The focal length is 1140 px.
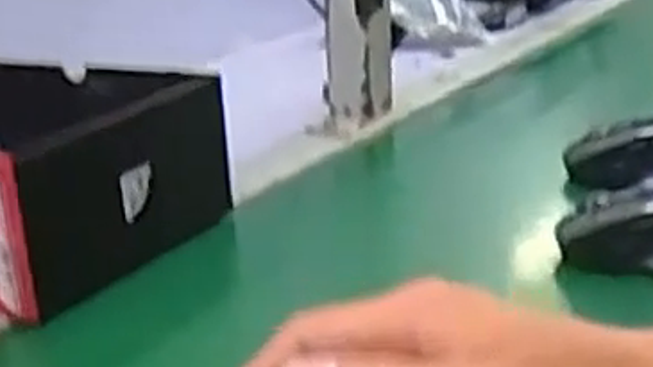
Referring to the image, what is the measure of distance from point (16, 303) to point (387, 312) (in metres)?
0.269

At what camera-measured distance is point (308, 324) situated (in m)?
0.371

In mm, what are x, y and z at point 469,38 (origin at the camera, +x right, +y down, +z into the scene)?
(138, -140, 1134)

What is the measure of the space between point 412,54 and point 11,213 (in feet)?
2.019

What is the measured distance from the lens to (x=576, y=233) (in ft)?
1.984

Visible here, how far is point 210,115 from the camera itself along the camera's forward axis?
68.2cm

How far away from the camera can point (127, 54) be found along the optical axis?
1195mm

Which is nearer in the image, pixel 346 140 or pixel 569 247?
pixel 569 247

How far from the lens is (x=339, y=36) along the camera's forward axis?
2.854 feet

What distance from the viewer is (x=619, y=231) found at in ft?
1.934

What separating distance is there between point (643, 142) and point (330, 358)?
1.377 ft

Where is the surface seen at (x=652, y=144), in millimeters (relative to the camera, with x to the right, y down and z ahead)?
(197, -23, 711)

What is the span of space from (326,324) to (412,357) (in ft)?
0.119

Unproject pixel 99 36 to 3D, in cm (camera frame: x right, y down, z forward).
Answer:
(-23.4, -15.0, 117.1)

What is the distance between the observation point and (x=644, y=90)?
5.077 feet

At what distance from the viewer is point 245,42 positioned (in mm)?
1227

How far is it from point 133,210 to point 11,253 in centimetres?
8.7

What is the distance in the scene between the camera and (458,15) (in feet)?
3.813
